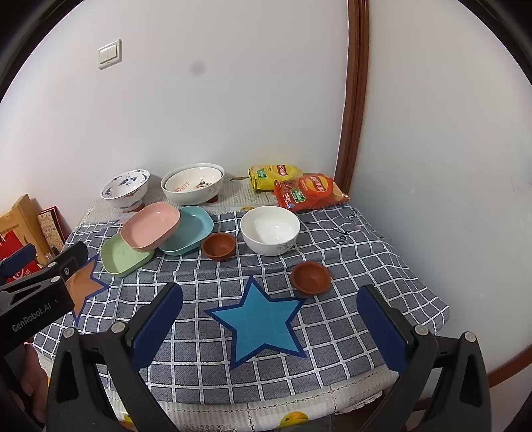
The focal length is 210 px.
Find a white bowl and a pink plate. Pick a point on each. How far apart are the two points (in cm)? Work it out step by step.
White bowl: pixel (270, 228), depth ~ 46.5 cm
Pink plate: pixel (156, 222), depth ~ 44.3 cm
Difference across the image ~ 27.7 cm
Depth difference = 46.5 - 44.3 = 2.2 cm
Total distance = sqrt(difference across the image**2 + depth difference**2) = sqrt(27.7**2 + 2.2**2) = 27.8 cm
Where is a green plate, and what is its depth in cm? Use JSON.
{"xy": [120, 260], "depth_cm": 38.9}
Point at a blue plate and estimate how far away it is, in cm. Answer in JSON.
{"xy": [196, 224], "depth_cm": 49.7}
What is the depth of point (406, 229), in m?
0.497
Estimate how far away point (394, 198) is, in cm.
53.5
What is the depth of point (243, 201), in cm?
58.8
